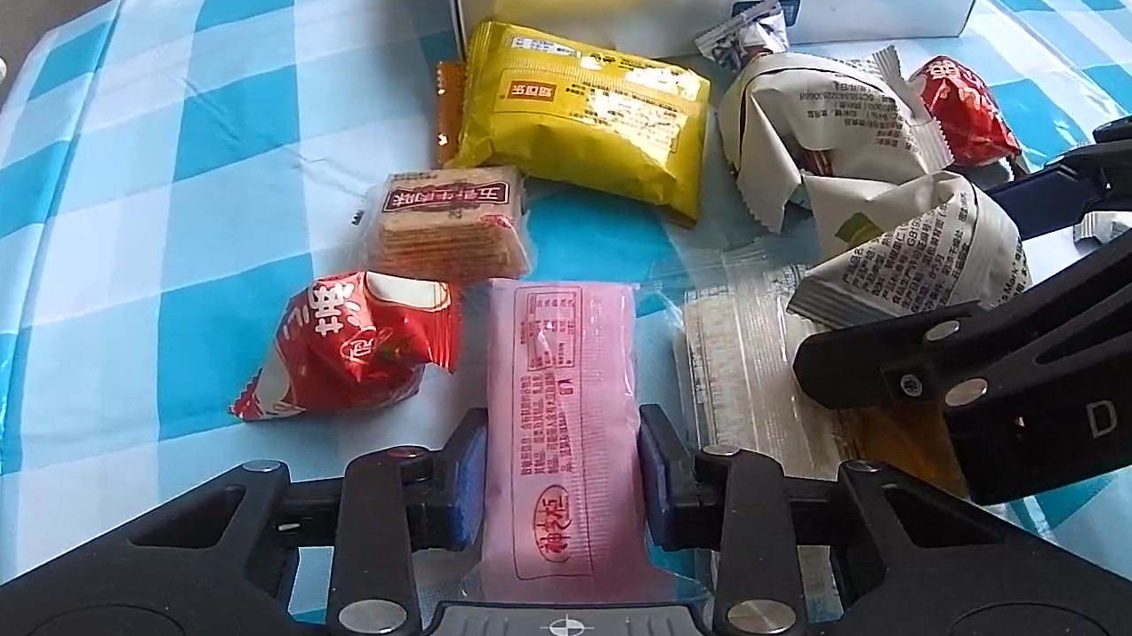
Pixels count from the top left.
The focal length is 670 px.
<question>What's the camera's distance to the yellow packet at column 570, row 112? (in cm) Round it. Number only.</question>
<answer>20</answer>
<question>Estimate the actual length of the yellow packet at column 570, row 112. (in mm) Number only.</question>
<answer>80</answer>
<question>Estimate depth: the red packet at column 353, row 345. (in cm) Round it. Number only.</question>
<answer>15</answer>
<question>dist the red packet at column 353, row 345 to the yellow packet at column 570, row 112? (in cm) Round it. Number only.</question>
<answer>10</answer>
